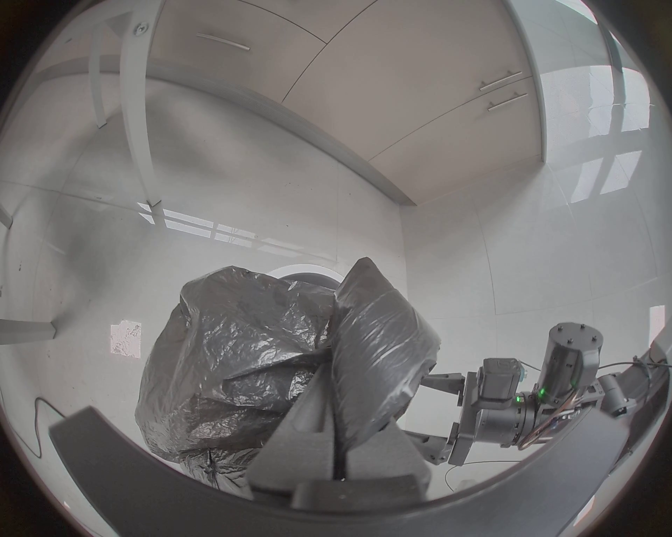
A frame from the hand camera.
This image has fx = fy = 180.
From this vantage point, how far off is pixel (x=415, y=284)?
847 mm
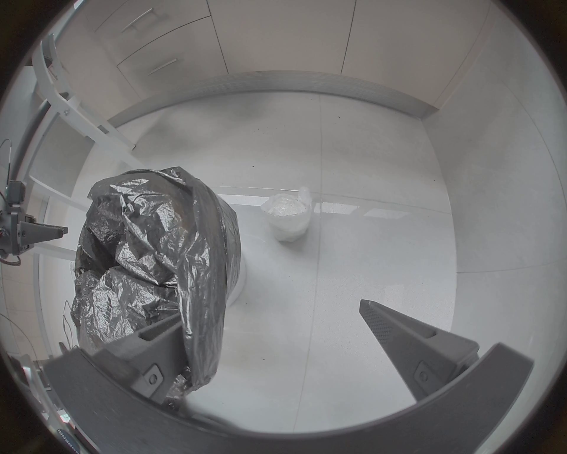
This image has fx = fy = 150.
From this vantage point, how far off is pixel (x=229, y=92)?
501 mm
